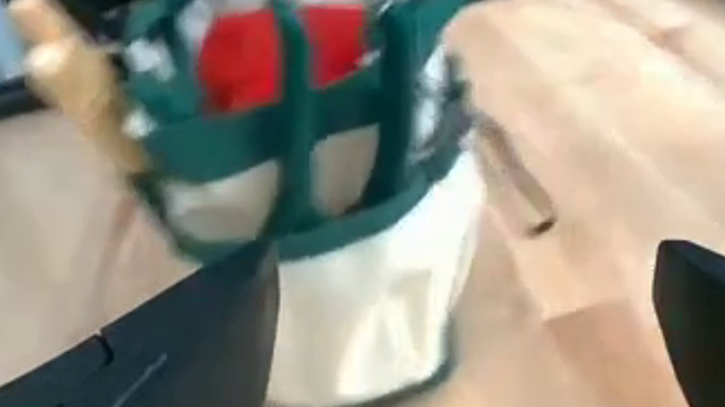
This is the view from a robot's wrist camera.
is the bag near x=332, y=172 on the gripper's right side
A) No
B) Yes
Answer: A
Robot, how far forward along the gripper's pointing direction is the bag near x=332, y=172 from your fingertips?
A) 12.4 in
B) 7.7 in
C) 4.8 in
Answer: C
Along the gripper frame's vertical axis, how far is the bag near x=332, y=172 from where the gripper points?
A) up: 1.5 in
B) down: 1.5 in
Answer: B
